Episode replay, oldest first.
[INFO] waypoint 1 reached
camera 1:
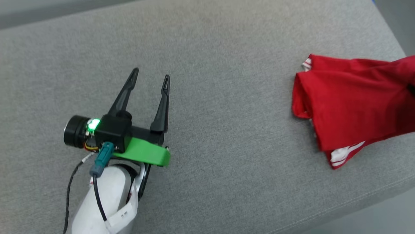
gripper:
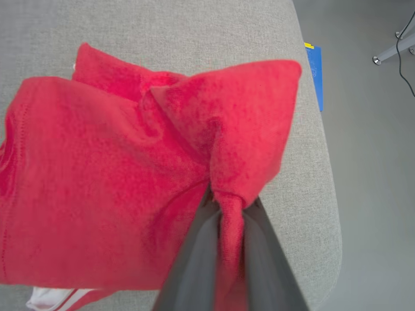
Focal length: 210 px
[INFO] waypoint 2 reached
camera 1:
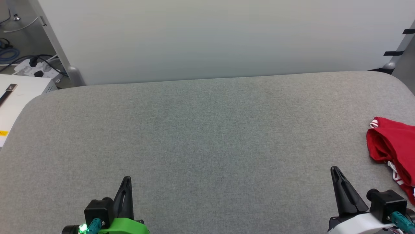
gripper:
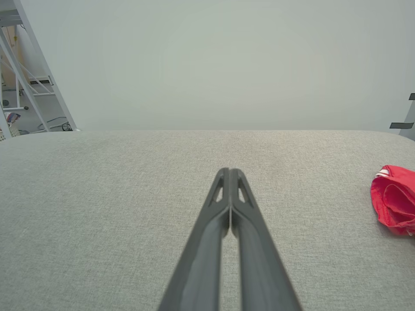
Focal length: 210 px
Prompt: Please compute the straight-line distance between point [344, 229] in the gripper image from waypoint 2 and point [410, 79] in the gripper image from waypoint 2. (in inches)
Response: 23 inches.

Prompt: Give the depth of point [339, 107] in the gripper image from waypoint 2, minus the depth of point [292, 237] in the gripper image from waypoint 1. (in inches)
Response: 17 inches.

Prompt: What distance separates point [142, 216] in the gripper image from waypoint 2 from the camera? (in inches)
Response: 12 inches.

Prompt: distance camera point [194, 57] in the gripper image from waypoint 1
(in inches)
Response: 9 inches.

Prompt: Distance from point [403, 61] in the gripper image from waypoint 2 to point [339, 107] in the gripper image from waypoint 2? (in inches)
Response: 8 inches.

